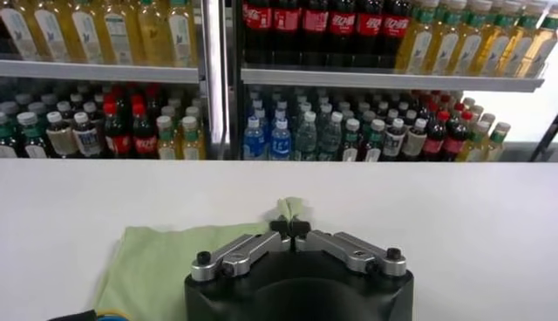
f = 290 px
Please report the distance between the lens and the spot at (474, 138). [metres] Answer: 0.750 metres
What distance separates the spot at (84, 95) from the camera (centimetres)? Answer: 78.8 centimetres
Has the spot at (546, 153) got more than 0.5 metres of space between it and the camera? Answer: yes
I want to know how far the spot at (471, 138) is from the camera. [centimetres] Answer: 75.2 centimetres
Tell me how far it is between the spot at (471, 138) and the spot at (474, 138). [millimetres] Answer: 8 millimetres
